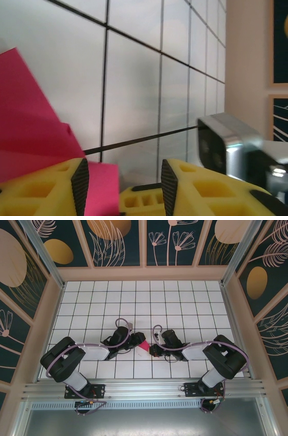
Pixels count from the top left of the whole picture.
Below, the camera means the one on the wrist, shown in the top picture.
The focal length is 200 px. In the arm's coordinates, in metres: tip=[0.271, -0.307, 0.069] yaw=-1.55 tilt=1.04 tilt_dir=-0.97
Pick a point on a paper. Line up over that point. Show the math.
Paper: at (10, 118)
Spot straight below the gripper: (54, 151)
Offset right in the image ≈ -0.026 m
Offset up in the image ≈ 0.022 m
Image right, in the arm's axes = (cos(yaw), sin(yaw)) = (cos(-1.55), sin(-1.55)) = (0.021, -1.000)
Image up, in the arm's axes = (-sin(yaw), cos(yaw)) = (1.000, 0.021)
Move = offset right × image right + offset up × image up = -0.026 × (0.021, -1.000) + 0.022 × (1.000, 0.021) = (0.021, 0.026) m
Target = tip + move = (0.271, -0.307) + (0.021, 0.026) = (0.292, -0.281) m
Length of the move = √(0.021² + 0.026²) = 0.033 m
Lined up to begin with (within 0.02 m)? 0.033 ≥ 0.02, so no
